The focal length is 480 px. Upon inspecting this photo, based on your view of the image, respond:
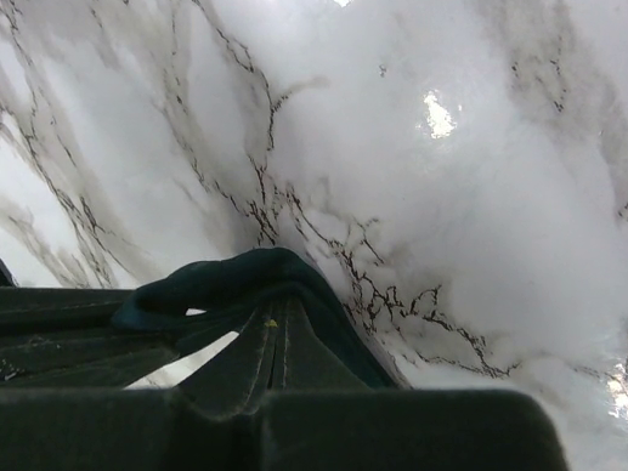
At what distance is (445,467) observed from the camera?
0.031m

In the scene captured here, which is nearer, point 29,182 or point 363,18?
point 363,18

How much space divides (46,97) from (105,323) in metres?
0.123

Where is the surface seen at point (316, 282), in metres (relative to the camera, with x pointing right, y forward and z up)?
(0.001, 0.146, -0.014)

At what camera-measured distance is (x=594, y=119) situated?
0.096m

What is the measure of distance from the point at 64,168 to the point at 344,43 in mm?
137

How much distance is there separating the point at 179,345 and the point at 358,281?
0.054 meters

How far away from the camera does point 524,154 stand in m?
0.105

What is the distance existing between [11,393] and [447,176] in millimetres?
101

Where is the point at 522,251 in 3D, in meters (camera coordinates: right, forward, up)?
(0.049, 0.113, -0.004)

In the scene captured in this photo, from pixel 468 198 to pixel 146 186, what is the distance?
11.4 cm

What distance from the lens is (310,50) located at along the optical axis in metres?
0.121

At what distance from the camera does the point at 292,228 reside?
146mm

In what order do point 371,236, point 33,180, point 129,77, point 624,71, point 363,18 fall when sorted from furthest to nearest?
1. point 33,180
2. point 129,77
3. point 371,236
4. point 363,18
5. point 624,71

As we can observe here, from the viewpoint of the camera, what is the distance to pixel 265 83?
13.0 cm

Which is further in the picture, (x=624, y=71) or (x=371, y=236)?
(x=371, y=236)

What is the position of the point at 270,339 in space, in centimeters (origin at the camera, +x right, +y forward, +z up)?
(-1.0, 10.4, -2.3)

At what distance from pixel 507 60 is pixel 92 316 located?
0.102 meters

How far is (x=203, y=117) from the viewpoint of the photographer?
0.146 m

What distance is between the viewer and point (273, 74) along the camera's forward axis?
0.420 ft

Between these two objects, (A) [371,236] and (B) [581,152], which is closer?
(B) [581,152]

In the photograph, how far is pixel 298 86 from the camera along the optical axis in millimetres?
126

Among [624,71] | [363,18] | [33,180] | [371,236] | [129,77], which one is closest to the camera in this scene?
[624,71]
